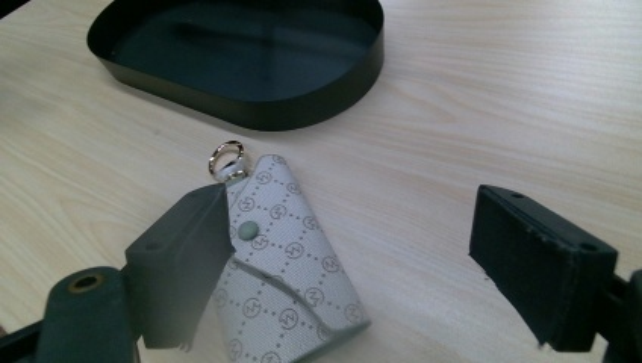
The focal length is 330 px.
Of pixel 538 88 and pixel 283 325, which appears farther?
pixel 538 88

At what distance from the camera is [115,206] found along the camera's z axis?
0.736ft

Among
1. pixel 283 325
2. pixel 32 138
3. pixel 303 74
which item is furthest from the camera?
pixel 32 138

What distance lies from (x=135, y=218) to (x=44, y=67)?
26.2 centimetres

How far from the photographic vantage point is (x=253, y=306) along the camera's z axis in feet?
0.487

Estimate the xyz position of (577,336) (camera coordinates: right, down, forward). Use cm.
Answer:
(5.2, 3.2, 6.6)

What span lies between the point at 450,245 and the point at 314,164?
0.095m

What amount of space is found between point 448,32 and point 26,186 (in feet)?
1.157

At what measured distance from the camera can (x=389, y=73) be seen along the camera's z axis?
249mm

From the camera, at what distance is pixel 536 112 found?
0.206 m

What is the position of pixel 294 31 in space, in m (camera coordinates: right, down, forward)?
(-0.023, -0.135, 0.296)

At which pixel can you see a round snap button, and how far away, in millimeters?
(247, 229), 163 millimeters

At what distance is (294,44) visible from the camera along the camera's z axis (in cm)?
28.5

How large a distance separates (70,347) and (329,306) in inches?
4.11

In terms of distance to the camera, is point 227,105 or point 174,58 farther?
point 174,58

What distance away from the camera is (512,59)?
235 millimetres

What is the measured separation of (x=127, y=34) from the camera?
13.81 inches

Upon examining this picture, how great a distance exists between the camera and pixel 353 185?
0.201 metres

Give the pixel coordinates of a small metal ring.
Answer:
(226, 158)
